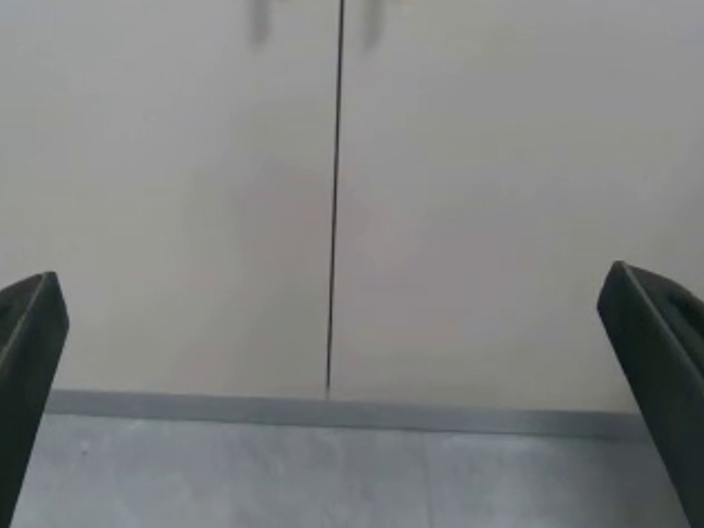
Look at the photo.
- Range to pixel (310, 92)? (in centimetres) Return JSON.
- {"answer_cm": 56.5}
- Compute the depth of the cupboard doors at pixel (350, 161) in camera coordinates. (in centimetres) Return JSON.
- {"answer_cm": 60.3}
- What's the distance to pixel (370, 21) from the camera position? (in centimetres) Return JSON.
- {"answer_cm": 53.2}
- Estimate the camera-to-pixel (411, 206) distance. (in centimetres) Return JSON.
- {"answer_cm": 63.2}
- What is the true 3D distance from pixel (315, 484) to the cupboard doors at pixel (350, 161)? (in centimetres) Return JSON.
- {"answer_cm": 41.2}
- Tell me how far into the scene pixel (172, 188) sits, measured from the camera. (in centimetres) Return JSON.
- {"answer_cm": 61.7}
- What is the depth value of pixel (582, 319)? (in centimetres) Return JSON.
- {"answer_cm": 71.6}
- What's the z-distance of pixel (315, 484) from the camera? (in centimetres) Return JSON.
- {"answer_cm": 83.1}
